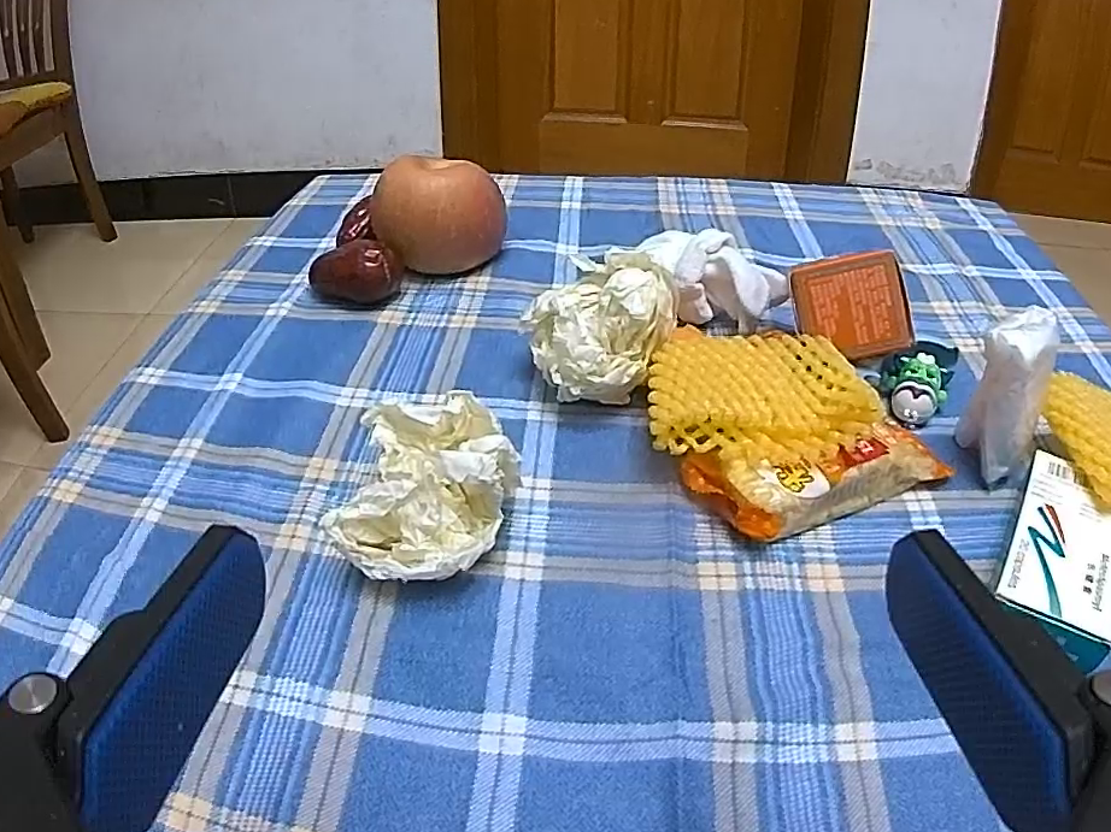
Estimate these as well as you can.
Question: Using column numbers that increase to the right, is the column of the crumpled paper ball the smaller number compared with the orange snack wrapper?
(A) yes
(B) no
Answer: A

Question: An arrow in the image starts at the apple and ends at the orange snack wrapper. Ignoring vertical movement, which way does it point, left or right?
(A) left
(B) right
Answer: B

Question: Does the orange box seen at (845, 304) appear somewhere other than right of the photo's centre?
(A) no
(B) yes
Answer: A

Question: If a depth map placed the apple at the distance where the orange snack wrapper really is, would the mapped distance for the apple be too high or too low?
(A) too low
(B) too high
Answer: A

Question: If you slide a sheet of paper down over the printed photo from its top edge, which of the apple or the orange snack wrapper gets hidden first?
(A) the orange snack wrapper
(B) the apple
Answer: B

